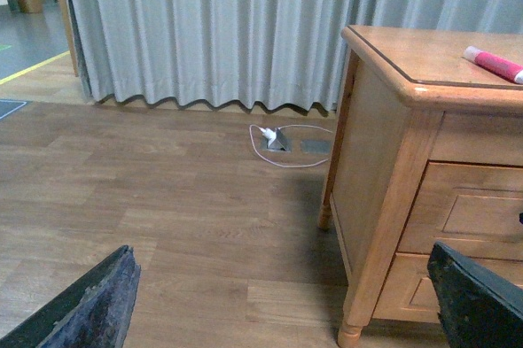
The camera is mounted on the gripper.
How far must the arm move sideways so the gripper is aligned with the pink marker near (x=507, y=69)? Answer: About 28.3 cm to the right, I think.
